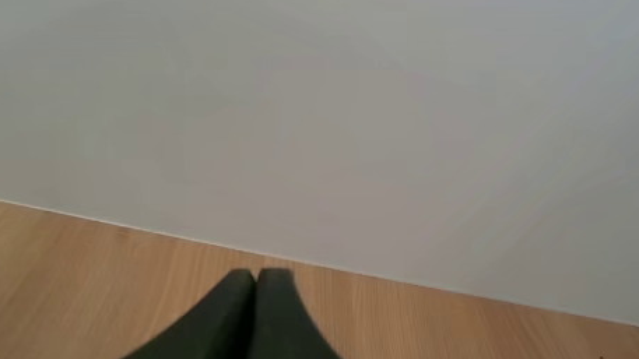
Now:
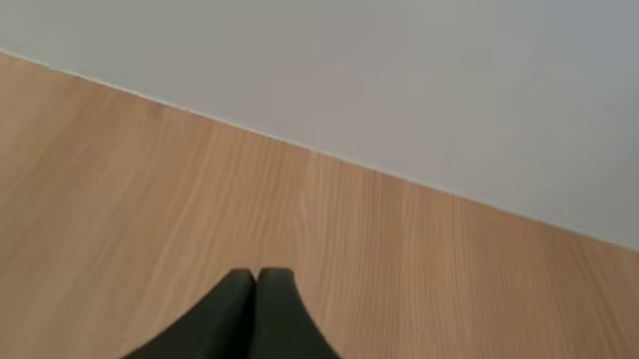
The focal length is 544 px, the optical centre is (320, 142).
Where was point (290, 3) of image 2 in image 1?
[234, 130]
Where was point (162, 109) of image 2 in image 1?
[128, 233]
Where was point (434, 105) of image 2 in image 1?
[367, 202]
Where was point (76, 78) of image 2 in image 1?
[46, 213]
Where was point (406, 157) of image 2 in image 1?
[350, 251]
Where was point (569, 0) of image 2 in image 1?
[459, 105]
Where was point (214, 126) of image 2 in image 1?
[176, 243]
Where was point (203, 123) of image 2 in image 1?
[165, 242]
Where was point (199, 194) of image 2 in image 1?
[166, 305]
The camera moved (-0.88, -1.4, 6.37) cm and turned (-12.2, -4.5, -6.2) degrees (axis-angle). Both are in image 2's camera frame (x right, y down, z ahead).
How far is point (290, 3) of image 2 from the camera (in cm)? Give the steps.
Same point in image 1: (234, 130)
Lens distortion: small
With the camera's turn undone = (234, 130) rotated by (12.2, 4.5, 6.2) degrees = (284, 5)
Parallax in x = 284 - 290 = -6 px, too small to triangulate
Depth ≈ 37.8 cm
